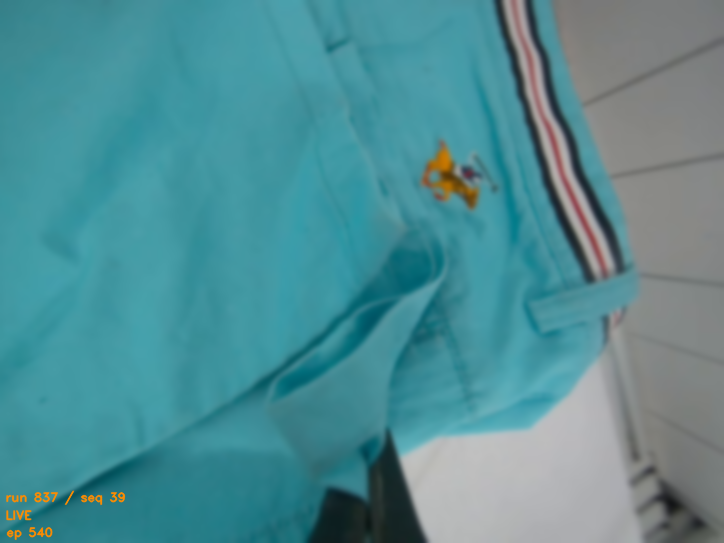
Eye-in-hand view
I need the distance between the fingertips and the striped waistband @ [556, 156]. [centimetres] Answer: 13.5 cm.
